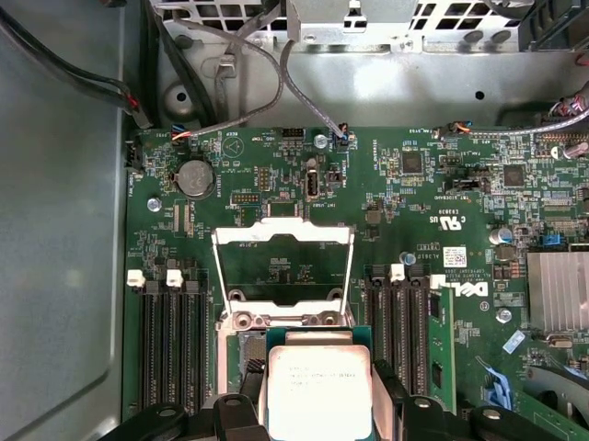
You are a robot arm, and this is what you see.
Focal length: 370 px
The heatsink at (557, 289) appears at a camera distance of 7.5 in.
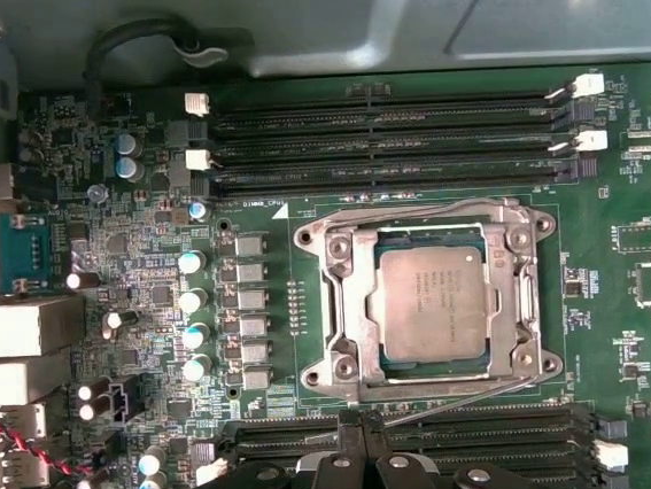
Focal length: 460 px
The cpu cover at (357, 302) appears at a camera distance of 6.8 in.
